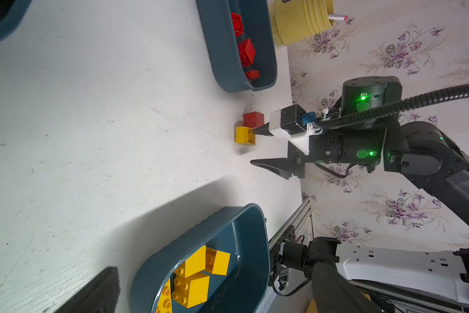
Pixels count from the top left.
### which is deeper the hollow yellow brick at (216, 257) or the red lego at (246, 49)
red lego

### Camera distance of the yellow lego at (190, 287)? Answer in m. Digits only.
0.268

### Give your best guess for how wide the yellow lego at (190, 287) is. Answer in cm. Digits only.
4.8

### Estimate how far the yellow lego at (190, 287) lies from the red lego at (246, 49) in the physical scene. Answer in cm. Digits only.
40.1

